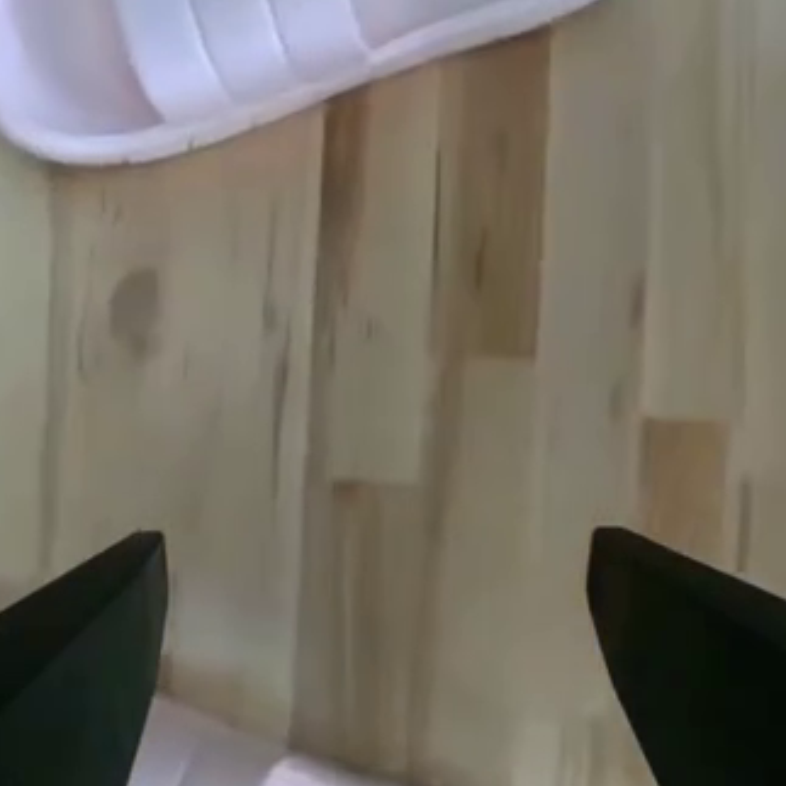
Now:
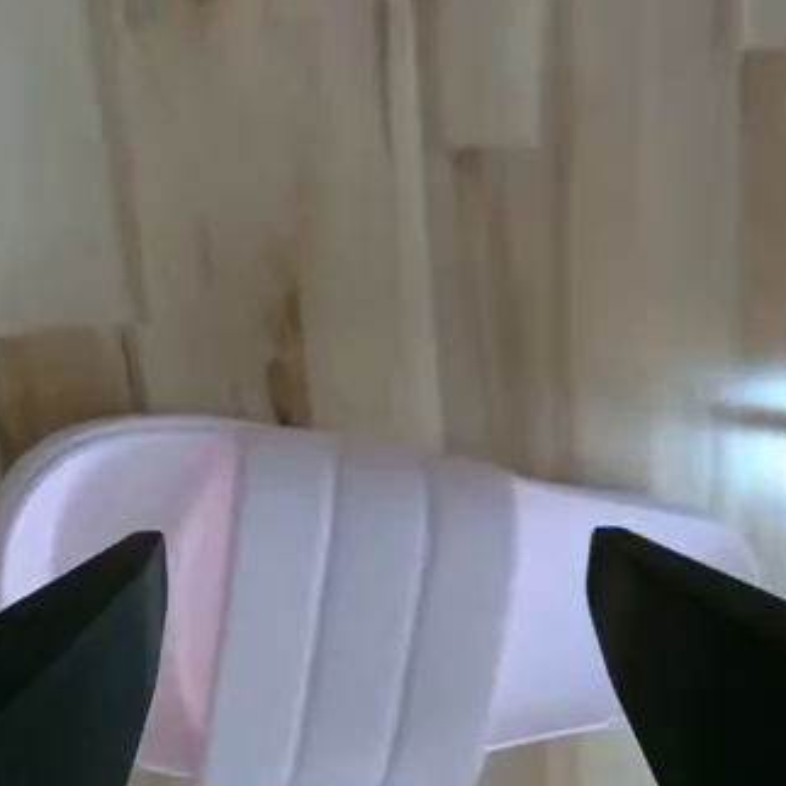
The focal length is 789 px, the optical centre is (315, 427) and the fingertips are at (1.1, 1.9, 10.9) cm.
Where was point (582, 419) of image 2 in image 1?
[437, 715]
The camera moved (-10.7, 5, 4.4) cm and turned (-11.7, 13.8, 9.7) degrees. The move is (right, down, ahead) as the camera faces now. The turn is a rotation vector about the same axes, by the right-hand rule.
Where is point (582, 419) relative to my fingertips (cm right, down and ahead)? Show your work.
Match in image 1: (437, 715)
Lens distortion: small
With the camera's turn undone = (437, 715) rotated by (11.7, -13.8, -9.7) degrees = (276, 533)
Disparity in x = 276 - 582 = -306 px
Pixels from centre = 276 - 315 = -39 px
Depth = (focal length · move right - pixels from centre · move ahead) / disparity = (789 · (-10.7) - (-39) · 4.4) / (-306) = (-8442.3 - (-171.6)) / (-306) = -8270.7 / (-306) = 27.0 cm
Right of the camera = (x - centre x) · depth / focal length = (582 - 315) · 27.0 / 789 = 9.1 cm
Down from the camera = (y - centre y) · depth / focal length = (419 - 427) · 27.0 / 789 = -0.3 cm
Offset = (right, down, depth) - fingertips = (9.1, -0.3, 27.0) - (1.1, 1.9, 10.9) = (8.0, -2.2, 16.1) cm
Between the fingers? no
